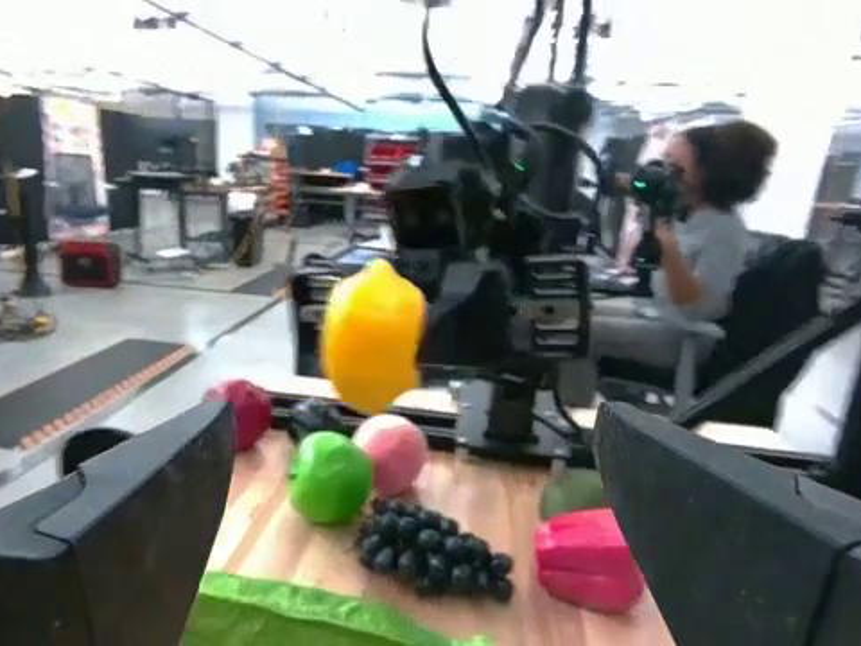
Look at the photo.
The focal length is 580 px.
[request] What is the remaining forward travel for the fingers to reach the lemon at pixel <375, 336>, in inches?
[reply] 4.2in more.
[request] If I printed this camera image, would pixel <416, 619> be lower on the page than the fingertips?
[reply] Yes.
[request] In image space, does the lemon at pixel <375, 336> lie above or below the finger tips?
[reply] In the picture, the lemon at pixel <375, 336> is above the finger tips.
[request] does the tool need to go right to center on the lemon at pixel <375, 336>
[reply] no
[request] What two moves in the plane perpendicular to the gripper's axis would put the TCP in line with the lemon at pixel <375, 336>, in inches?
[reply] Shift 0.4in to the left and 0.9in down.
